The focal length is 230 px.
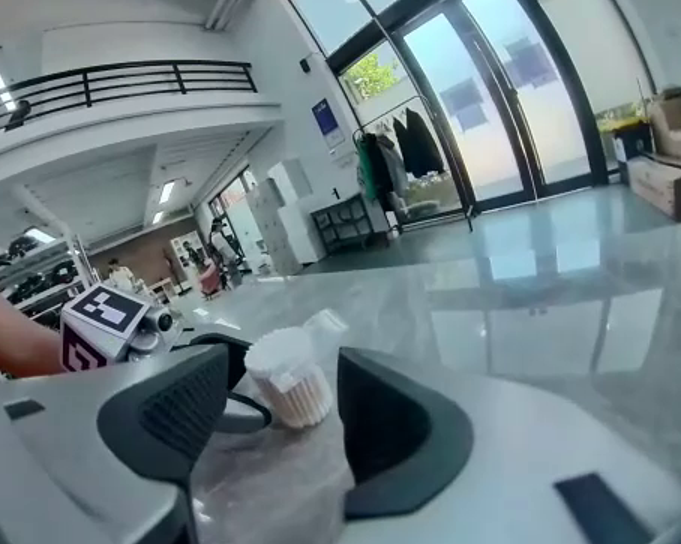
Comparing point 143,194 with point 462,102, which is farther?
point 143,194

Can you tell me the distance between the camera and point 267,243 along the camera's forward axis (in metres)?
4.063

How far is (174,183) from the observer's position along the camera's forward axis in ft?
10.218

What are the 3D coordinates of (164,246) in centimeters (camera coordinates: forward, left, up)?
(476.8, 458.7, 53.1)

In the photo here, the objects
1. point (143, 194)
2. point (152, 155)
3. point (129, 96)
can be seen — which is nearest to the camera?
point (129, 96)

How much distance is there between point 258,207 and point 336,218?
61.40 inches

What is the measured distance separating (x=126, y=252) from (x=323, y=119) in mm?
5704

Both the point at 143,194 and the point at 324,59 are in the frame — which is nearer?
the point at 324,59

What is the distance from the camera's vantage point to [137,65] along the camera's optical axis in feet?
4.453

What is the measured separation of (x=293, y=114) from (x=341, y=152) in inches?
39.91

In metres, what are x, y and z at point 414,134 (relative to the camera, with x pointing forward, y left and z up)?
(2.272, -0.903, 1.497)

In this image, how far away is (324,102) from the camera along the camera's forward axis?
2.521m

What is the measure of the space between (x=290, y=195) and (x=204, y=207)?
9.361 feet

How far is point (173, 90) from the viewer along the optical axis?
1.830m

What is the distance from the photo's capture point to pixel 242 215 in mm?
4858

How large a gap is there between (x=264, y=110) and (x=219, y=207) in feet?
10.421

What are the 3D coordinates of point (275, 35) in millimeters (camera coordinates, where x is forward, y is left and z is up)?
(2167, 772, 3519)

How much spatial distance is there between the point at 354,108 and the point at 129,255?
614.9 cm

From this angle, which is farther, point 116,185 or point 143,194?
point 143,194

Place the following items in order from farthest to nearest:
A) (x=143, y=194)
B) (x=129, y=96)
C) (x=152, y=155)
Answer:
1. (x=143, y=194)
2. (x=152, y=155)
3. (x=129, y=96)

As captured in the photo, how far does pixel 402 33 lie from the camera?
188.2cm

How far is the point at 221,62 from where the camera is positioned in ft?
7.220

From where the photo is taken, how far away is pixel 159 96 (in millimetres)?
1556
